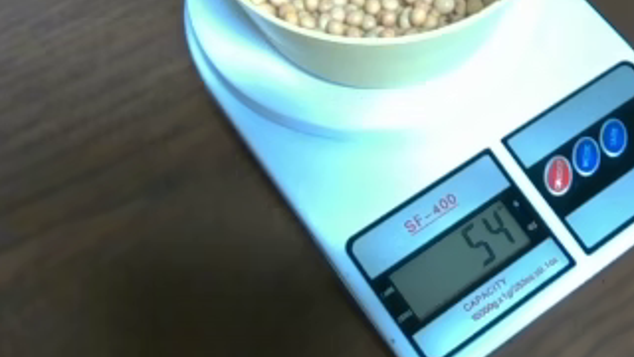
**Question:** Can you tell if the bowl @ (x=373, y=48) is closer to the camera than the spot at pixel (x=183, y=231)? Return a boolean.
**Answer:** True

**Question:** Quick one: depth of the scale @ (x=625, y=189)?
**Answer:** About 23.4 centimeters.

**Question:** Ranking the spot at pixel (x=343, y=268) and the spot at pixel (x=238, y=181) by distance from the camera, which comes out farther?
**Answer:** The spot at pixel (x=238, y=181).

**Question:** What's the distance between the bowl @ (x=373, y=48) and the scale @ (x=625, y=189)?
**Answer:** About 11.3 centimeters.

